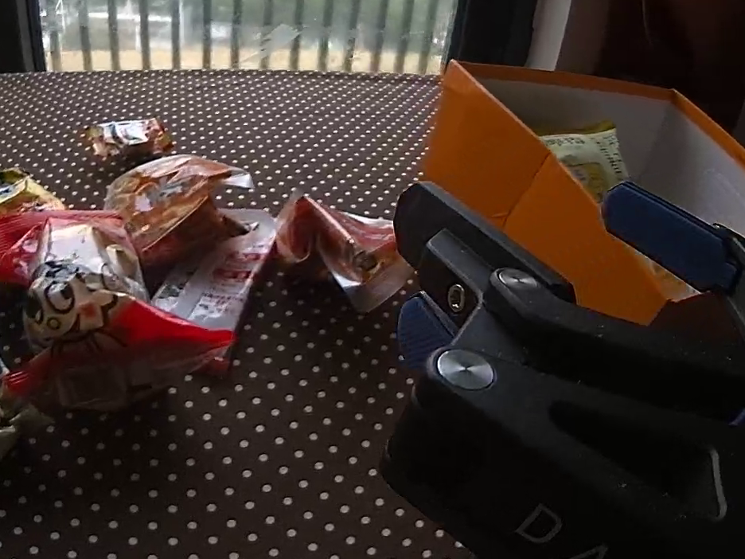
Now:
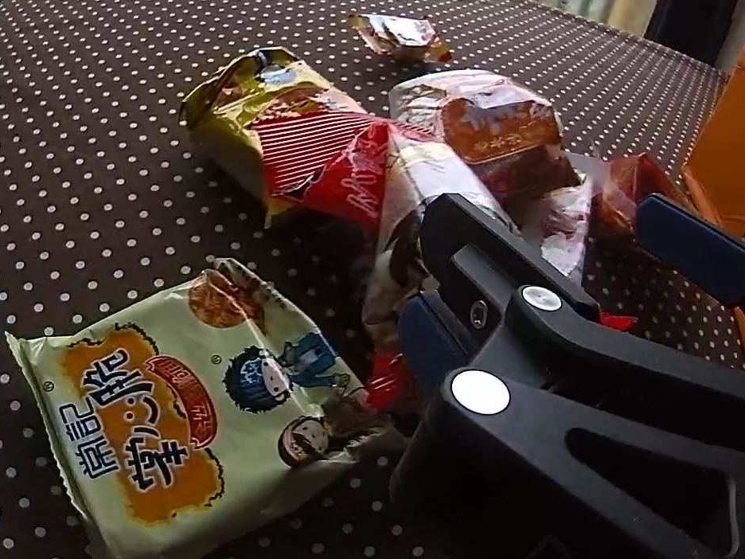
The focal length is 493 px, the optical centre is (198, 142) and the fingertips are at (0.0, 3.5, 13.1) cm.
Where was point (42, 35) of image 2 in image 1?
out of view
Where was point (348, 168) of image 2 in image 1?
[19, 251]
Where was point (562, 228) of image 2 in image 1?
[234, 270]
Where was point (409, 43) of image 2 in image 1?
[132, 142]
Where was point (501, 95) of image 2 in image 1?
[179, 175]
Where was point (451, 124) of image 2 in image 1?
[136, 205]
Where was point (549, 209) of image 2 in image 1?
[228, 255]
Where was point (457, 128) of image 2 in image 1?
[140, 208]
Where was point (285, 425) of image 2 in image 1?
out of view
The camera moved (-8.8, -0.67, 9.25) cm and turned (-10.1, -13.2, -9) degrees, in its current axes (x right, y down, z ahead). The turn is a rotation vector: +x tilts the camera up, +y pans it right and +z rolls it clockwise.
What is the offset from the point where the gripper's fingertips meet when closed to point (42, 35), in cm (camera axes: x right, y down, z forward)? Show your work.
Match in image 1: out of view, so can't triangulate
Estimated depth: about 31.8 cm
Right of the camera: about -10.7 cm
Down from the camera: about -7.3 cm
From the fingertips = (right, down, depth) - fingertips = (-10.7, -7.3, 31.8) - (0.0, 3.5, 13.1) = (-10.7, -10.8, 18.7) cm
If I closed now, would that point be between the fingertips? no
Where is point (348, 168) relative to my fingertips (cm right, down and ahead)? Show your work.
Match in image 1: (19, 251)
Lens distortion: too large to triangulate
Estimated depth: about 15.9 cm
Right of the camera: about 5.0 cm
Down from the camera: about 0.8 cm
From the fingertips = (right, down, depth) - fingertips = (5.0, 0.8, 15.9) - (0.0, 3.5, 13.1) = (5.0, -2.7, 2.8) cm
If I closed now, would that point be between the fingertips? no
